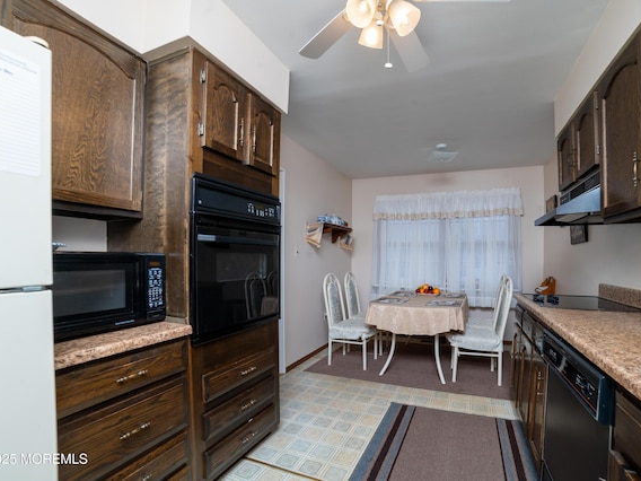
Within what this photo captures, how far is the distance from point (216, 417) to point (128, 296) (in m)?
0.75

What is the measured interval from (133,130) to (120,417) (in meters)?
1.30

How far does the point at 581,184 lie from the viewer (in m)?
1.90

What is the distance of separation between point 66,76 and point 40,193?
0.89 metres

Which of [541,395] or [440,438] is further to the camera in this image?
[440,438]

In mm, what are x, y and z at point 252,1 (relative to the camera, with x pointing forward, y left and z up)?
(1640, 338, 1199)

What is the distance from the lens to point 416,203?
15.6ft

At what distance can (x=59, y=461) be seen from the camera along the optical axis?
3.63 ft

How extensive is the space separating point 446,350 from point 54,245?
4073 mm

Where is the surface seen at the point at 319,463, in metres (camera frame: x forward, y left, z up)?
(1.86, 0.00, -1.28)

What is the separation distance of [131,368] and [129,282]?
38 cm

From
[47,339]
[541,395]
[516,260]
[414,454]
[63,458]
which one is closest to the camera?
[47,339]

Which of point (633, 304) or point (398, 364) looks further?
point (398, 364)

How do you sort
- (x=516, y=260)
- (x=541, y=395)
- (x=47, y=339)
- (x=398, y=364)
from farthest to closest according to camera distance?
(x=516, y=260)
(x=398, y=364)
(x=541, y=395)
(x=47, y=339)

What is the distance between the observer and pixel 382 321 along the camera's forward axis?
3.06m

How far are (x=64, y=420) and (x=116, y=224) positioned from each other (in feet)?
3.28

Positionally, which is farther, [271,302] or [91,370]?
[271,302]

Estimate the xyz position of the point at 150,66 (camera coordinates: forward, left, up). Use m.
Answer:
(1.74, 0.88, 0.91)

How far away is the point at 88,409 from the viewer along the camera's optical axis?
1.18 metres

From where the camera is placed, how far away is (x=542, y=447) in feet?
4.92

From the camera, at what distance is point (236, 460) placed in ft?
5.90

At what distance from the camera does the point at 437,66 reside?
6.75 ft

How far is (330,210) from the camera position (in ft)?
14.4
